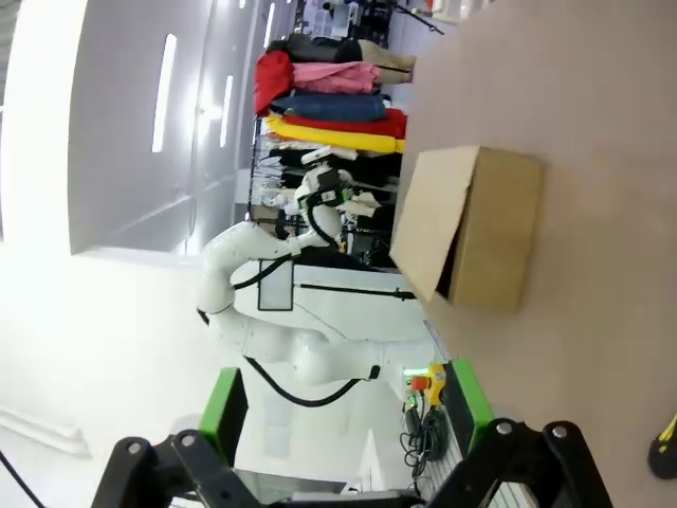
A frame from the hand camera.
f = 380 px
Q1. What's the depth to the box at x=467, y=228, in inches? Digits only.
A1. 15.7

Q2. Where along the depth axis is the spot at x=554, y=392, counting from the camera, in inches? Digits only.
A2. 12.7

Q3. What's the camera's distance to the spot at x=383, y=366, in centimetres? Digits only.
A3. 100.7

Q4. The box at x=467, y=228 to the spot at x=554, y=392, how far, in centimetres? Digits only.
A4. 19.8

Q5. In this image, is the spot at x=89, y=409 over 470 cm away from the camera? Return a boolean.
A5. false

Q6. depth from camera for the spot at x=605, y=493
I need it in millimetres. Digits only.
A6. 65

